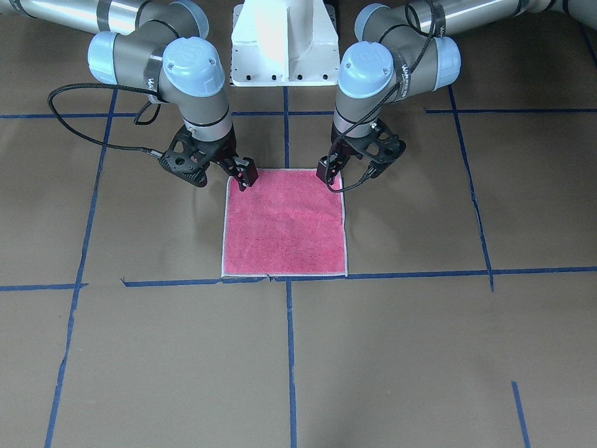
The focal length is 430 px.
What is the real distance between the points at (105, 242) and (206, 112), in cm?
38.4
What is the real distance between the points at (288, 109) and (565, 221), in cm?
65.4
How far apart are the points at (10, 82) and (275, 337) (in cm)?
85.4
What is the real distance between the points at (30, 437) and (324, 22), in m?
1.007
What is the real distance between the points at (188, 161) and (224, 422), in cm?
43.6
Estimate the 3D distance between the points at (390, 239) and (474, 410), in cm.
34.4
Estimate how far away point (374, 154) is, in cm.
74.3
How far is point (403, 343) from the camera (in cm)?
79.0
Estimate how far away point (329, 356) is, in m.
0.781
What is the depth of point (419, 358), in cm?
78.5
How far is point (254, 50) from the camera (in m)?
1.052
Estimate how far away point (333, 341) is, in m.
0.785
